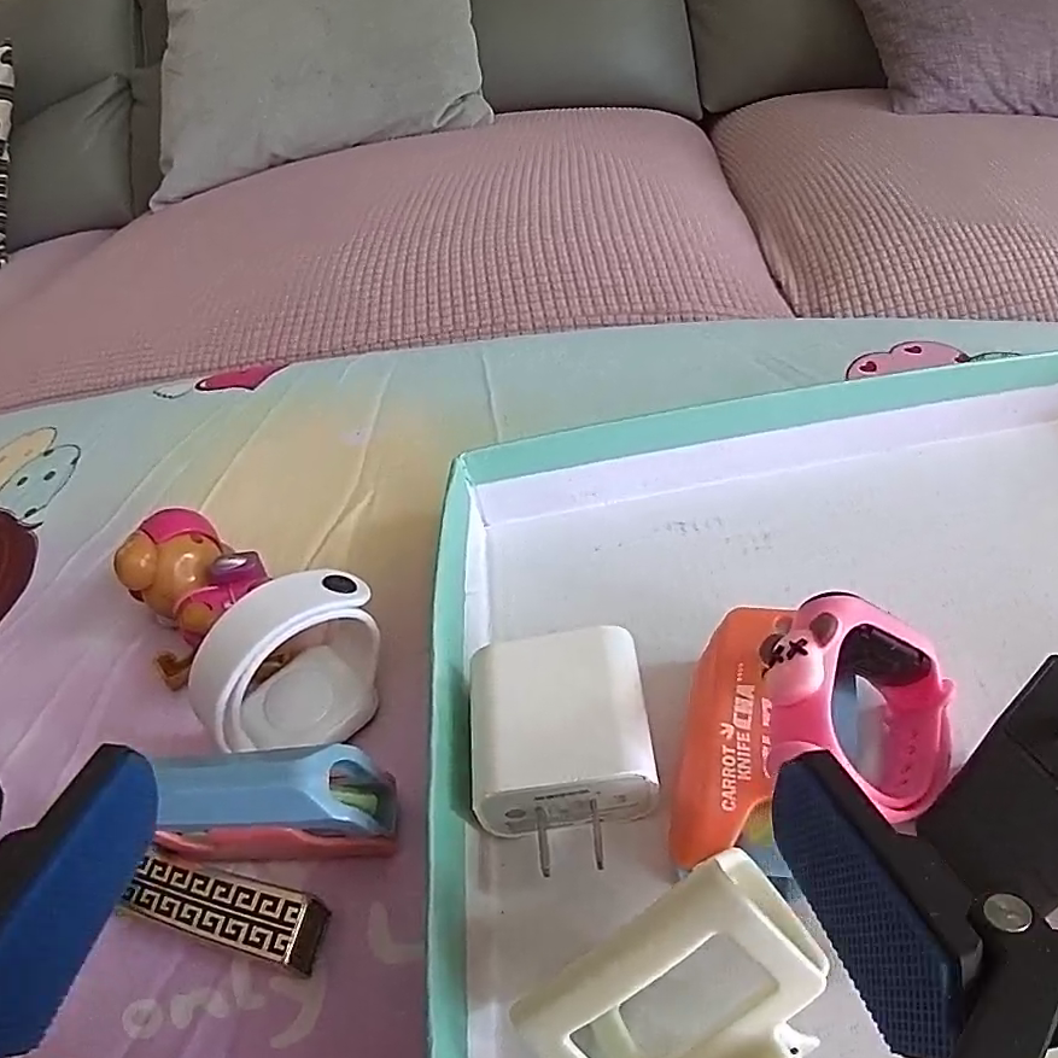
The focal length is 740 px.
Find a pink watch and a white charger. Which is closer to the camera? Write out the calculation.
Pink watch: at (836, 638), depth ~ 13.2 cm
White charger: at (561, 736), depth ~ 16.1 cm
Depths: 13.2 < 16.1
Closer: pink watch
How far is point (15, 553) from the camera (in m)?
0.311
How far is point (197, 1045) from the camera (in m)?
0.148
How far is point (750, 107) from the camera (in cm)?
70.0
